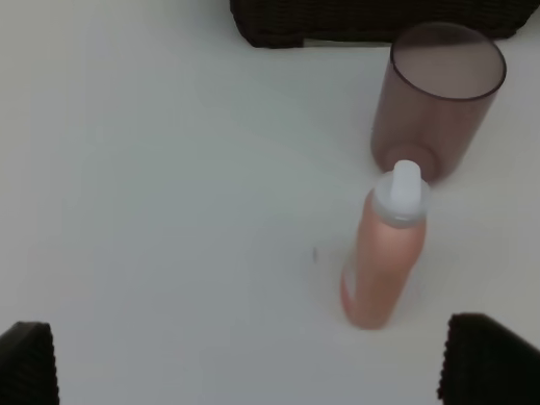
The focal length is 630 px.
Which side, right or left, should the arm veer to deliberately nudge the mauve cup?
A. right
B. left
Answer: A. right
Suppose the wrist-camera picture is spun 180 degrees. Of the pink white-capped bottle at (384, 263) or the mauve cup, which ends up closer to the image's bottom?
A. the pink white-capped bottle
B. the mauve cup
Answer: B. the mauve cup
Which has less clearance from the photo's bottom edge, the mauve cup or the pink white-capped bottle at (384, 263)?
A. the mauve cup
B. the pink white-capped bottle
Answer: B. the pink white-capped bottle
